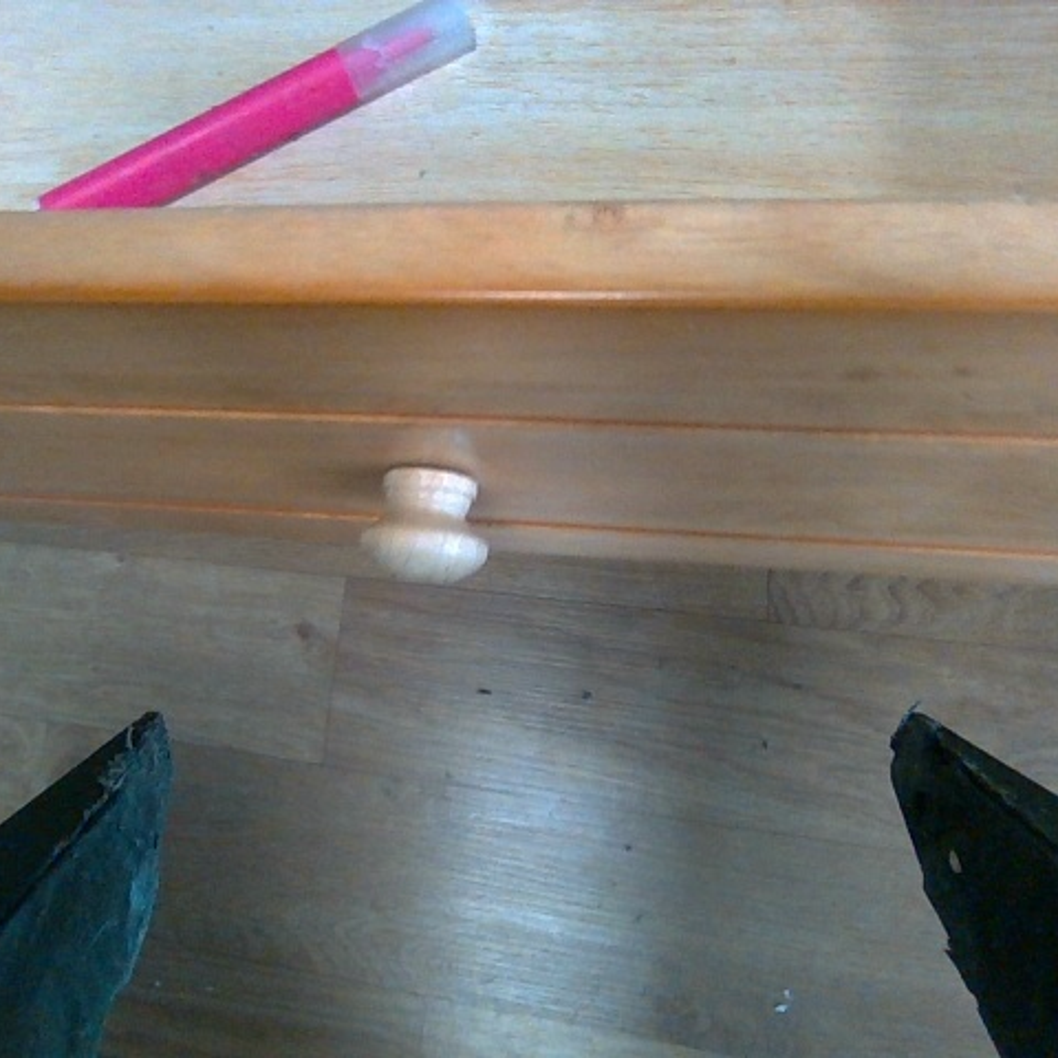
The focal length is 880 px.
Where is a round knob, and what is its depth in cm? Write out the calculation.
Position in the image: (424, 541)
Edge pixels: (424, 468), (424, 583)
Size in the image = 583 - 468 = 115 px
Real size ≈ 2.2 cm
Depth = focal length × real size / size in the image = 880 × 2.2 / 115 = 16.8 cm
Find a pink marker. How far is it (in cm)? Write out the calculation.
Position in the image: (428, 34)
Edge pixels: (245, 93), (272, 148)
Size in the image = √((272 - 245)² + (148 - 93)²) = 61 px
Real size ≈ 1.6 cm
Depth = focal length × real size / size in the image = 880 × 1.6 / 61 = 23.1 cm
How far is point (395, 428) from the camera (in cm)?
14.9
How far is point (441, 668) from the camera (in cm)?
50.5
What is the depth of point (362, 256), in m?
0.105
